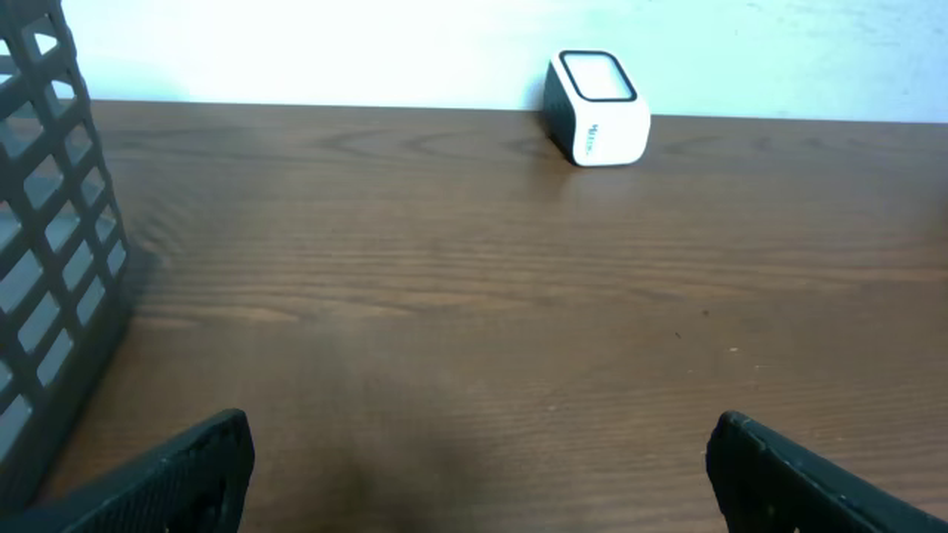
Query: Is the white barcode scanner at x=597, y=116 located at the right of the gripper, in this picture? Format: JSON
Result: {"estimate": true}
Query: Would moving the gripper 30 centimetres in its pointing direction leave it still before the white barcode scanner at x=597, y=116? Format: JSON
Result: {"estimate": true}
